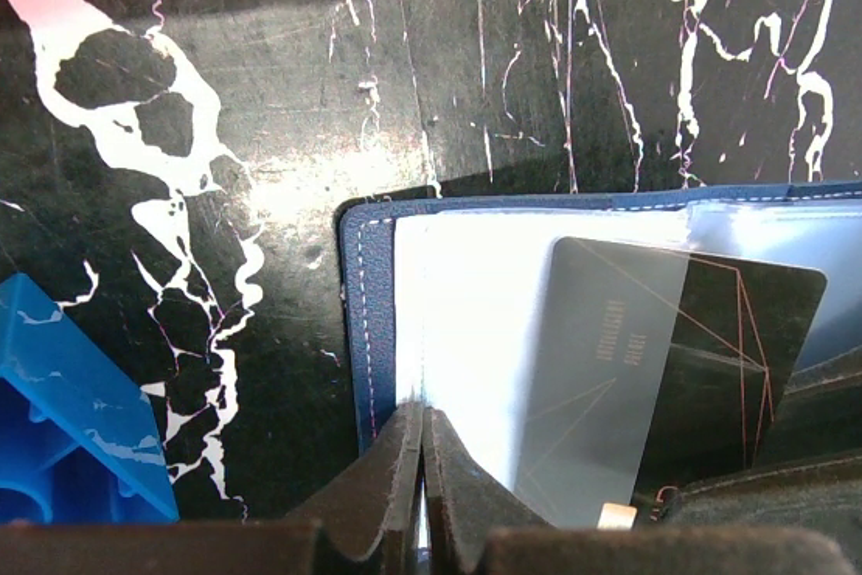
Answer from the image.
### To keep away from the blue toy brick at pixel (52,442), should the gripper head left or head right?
right

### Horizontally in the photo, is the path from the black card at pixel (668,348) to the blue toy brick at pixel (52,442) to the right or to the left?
left

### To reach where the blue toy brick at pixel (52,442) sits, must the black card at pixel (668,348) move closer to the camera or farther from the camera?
closer

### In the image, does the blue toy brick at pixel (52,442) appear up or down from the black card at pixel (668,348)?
down

